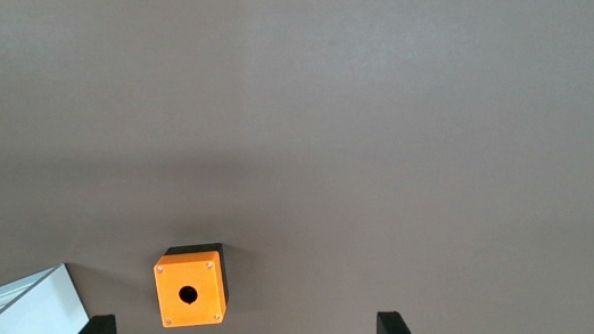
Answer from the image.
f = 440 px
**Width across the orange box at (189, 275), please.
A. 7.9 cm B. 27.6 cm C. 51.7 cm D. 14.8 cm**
A

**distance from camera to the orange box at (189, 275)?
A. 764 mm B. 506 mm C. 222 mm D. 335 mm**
B

